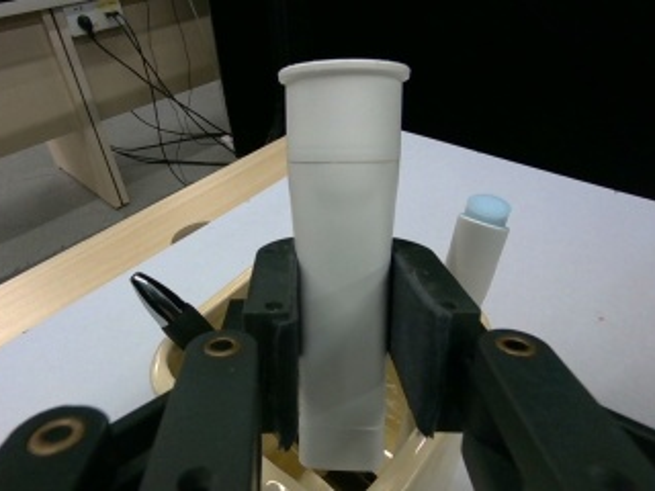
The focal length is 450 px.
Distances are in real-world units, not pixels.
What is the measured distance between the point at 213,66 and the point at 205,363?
6.149 ft

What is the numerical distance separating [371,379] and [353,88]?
0.06 metres

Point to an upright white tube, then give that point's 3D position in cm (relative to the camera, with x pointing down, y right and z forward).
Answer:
(342, 277), at (0.6, 0.3, 9.1)

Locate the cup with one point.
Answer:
[179, 354]

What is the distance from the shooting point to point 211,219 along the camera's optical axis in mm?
422

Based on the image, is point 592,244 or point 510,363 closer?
point 510,363

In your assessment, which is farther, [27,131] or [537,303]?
[27,131]

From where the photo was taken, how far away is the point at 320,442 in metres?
0.10

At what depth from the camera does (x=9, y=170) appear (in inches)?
78.04

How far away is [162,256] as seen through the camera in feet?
1.13

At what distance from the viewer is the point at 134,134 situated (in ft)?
7.22

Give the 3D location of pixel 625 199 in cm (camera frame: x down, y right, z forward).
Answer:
(-3.9, 25.0, 38.5)

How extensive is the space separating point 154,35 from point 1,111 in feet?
1.81

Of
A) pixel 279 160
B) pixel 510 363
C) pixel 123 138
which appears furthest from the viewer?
pixel 123 138

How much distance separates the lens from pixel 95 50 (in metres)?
1.39

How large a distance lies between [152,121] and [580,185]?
2.21 m

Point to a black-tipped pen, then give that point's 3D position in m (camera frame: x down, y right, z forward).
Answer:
[162, 305], at (0.017, -0.047, 0.124)

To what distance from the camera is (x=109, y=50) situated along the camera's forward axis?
141.6cm

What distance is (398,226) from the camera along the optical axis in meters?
0.37

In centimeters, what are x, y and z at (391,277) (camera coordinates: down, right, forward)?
(0.7, 1.4, 9.8)
